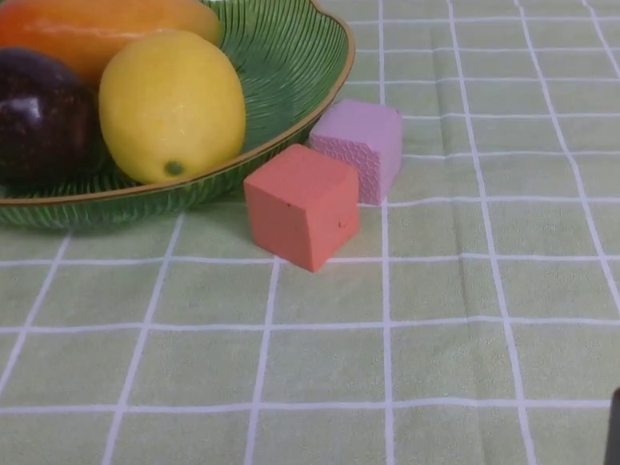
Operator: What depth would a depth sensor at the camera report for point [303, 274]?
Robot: 31.5 cm.
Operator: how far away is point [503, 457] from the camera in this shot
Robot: 24.0 cm.
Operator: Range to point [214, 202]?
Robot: 35.7 cm.
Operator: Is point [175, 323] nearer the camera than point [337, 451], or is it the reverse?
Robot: Point [337, 451].
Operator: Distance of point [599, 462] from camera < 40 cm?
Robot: Yes.
